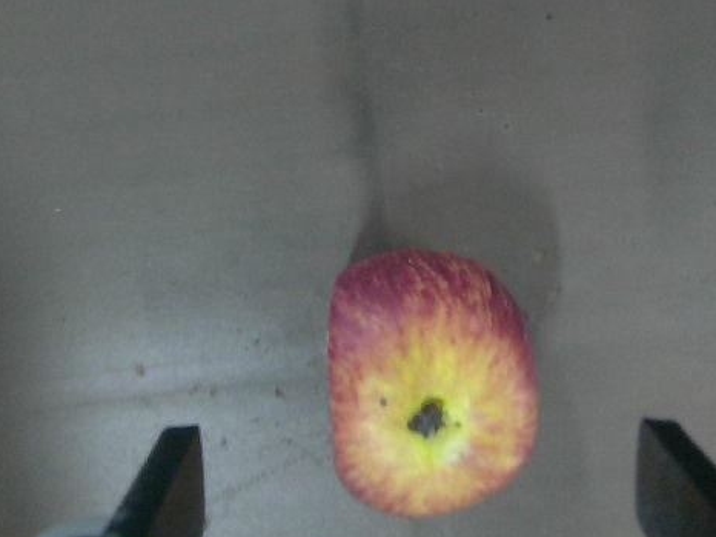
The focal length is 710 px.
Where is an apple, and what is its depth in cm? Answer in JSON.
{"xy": [432, 379], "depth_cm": 18.0}
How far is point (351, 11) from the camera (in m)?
0.233
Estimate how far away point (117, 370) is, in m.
0.243
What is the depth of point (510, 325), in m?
0.187
